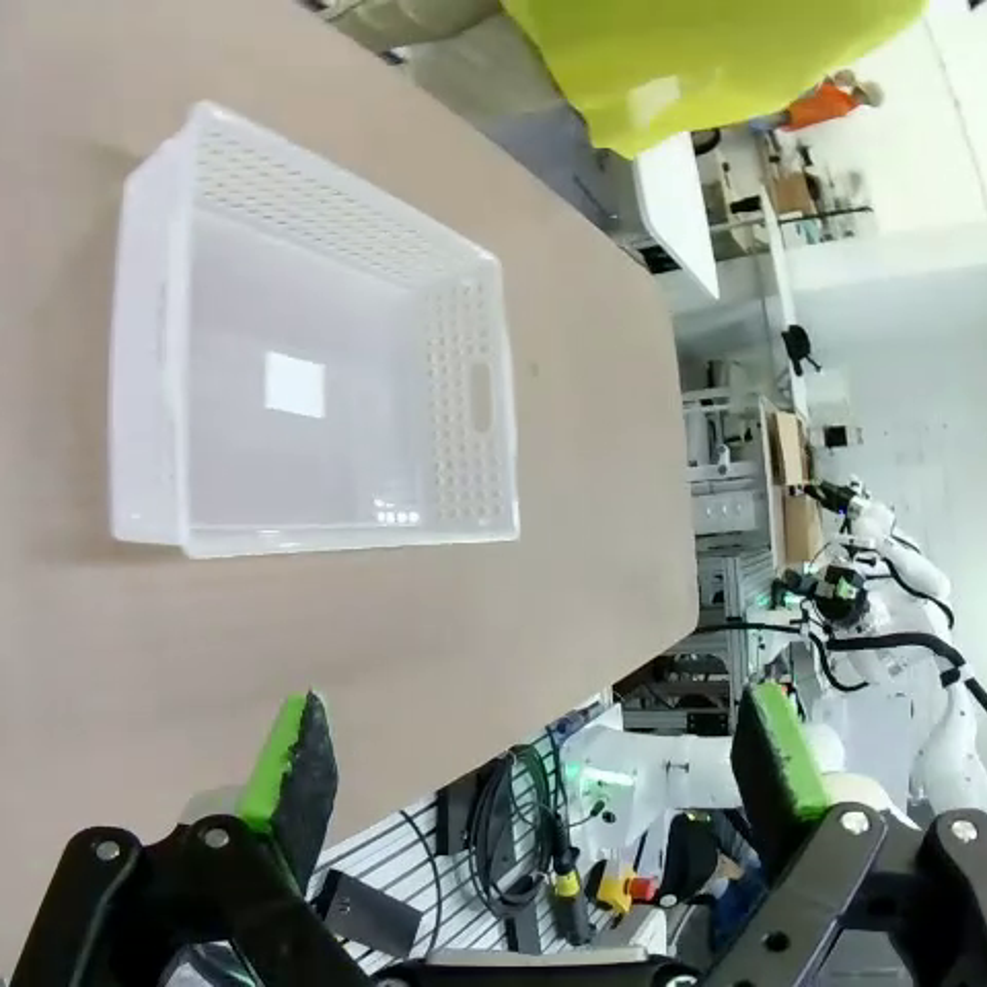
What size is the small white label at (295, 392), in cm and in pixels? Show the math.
Physical span ≈ 3.5 cm
Endpoints: (295, 358), (295, 414)
Apparent span = 414 - 358 = 56 px
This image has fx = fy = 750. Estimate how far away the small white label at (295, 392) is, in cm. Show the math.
Depth = focal length * physical span / apparent span = 750 * 3.5 / 56 = 46.9 cm
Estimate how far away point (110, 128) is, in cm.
32.1
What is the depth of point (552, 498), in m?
0.741
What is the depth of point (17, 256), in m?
0.279
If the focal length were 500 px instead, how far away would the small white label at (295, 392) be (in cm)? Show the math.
Depth = focal length * physical span / apparent span = 500 * 3.5 / 56 = 31.2 cm
